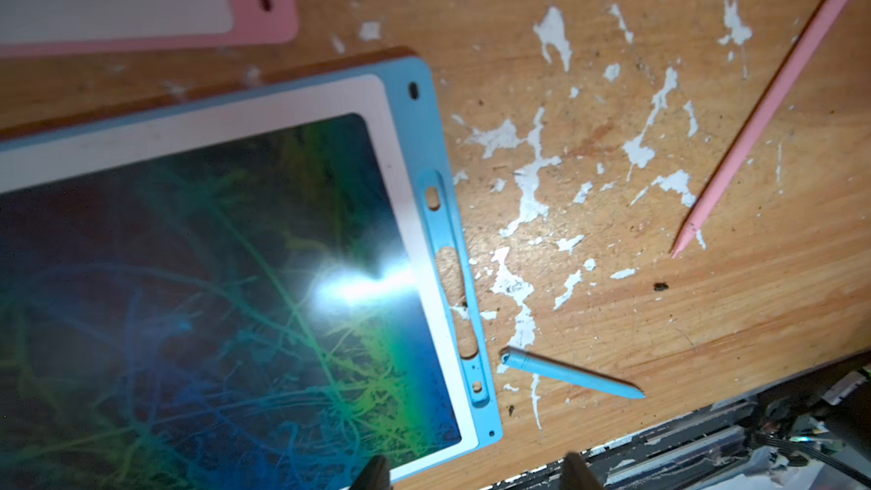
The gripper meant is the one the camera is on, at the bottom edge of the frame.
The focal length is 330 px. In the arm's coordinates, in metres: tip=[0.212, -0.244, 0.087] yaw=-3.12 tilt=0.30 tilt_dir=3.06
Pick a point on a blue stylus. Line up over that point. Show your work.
Blue stylus: at (572, 380)
Spot straight below the gripper: (429, 330)
Offset right in the picture ≈ 0.083 m
Offset up in the picture ≈ -0.053 m
Picture right, in the arm's axes = (cos(yaw), sin(yaw)) = (cos(-3.12), sin(-3.12)) = (-1.000, -0.022)
Picture up, in the arm's axes = (-sin(yaw), cos(yaw)) = (0.022, -1.000)
Move = offset right * picture right + offset up * picture up = 0.083 * (-1.000, -0.022) + (-0.053) * (0.022, -1.000) = (-0.084, 0.051) m
New position = tip + move = (0.212, -0.244) + (-0.084, 0.051) = (0.128, -0.193) m
Length of the move = sqrt((-0.084)^2 + 0.051^2) = 0.098 m
Lined up before the move (within 0.02 m)? 0.098 >= 0.02, so no
